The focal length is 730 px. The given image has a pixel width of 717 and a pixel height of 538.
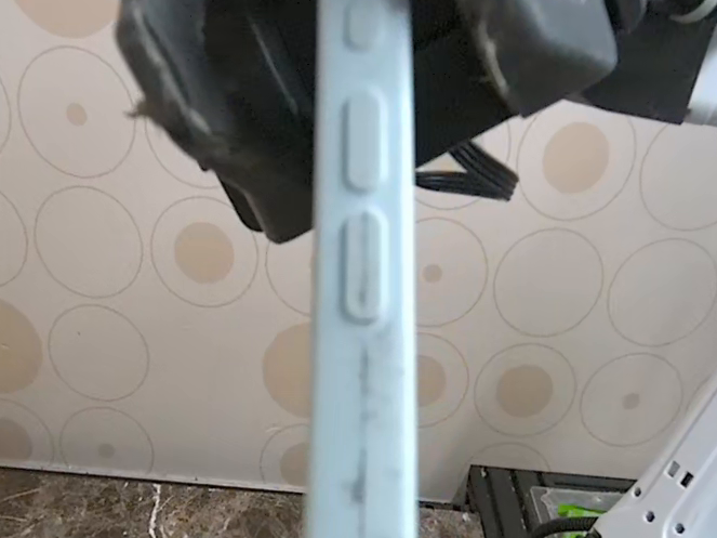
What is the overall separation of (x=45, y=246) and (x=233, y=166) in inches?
26.37

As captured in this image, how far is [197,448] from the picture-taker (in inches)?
30.68

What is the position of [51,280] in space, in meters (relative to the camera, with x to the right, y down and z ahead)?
(-0.307, 0.015, 0.723)

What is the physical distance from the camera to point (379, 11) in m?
0.089

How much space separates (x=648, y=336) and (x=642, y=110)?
519 millimetres

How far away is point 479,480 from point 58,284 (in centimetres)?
47.2

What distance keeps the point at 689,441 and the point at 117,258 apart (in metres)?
0.530

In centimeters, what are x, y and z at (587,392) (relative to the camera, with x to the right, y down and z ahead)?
(23.8, 12.4, 75.5)

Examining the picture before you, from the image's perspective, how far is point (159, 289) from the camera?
0.724 m

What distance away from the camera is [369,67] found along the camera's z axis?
86mm

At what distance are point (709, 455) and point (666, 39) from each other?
0.812 ft

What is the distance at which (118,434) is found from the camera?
30.53 inches

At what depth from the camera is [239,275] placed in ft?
2.358

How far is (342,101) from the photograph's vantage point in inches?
3.33

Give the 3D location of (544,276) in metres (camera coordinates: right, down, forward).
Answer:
(0.179, 0.012, 0.717)

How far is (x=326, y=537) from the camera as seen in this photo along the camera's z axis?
6.5 centimetres

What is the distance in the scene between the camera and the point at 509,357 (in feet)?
2.441
